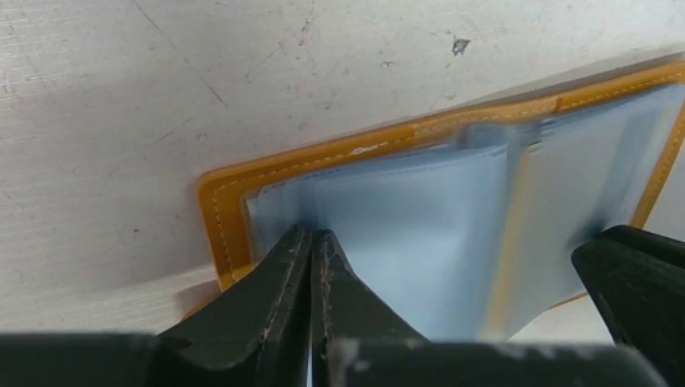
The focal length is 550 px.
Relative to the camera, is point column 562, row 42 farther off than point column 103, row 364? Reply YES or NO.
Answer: YES
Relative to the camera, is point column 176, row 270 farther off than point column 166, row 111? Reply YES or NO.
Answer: YES
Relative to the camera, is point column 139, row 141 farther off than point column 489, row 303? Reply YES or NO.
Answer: NO
